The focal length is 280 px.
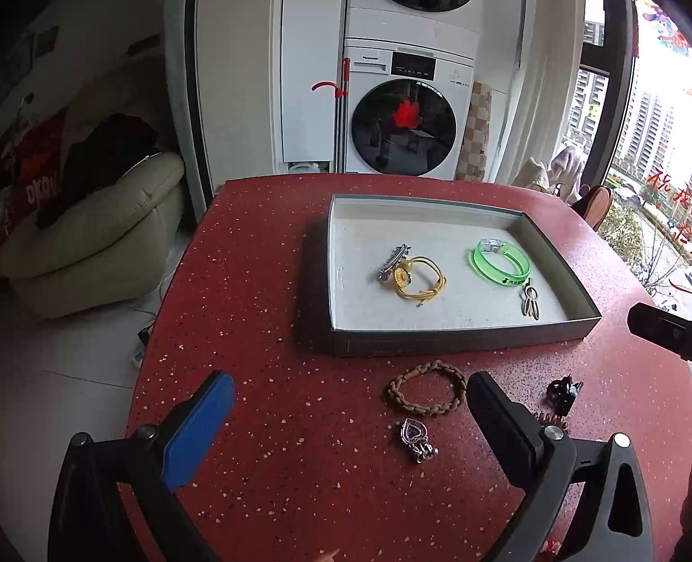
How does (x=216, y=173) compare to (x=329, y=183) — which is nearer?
(x=329, y=183)

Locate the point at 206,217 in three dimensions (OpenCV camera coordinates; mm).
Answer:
(-206, -95, 370)

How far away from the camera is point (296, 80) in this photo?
96.1cm

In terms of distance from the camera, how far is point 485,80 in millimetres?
1037

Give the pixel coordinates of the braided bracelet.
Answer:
(425,389)

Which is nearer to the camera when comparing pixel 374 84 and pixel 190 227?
pixel 374 84

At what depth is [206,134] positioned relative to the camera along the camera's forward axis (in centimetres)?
81.1

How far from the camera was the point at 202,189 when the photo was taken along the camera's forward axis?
3.158 feet

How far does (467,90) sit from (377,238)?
1.188 metres

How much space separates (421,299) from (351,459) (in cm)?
16.0

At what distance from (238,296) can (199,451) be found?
0.671 ft

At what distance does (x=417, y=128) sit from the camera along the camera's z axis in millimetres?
1129

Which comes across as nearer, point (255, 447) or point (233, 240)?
point (255, 447)

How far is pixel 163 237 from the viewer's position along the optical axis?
77.6 centimetres

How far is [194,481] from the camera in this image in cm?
13.5

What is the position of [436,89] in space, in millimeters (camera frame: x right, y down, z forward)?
(400, -861, 991)

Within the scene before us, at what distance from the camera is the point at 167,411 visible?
0.560ft

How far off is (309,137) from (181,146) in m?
0.575
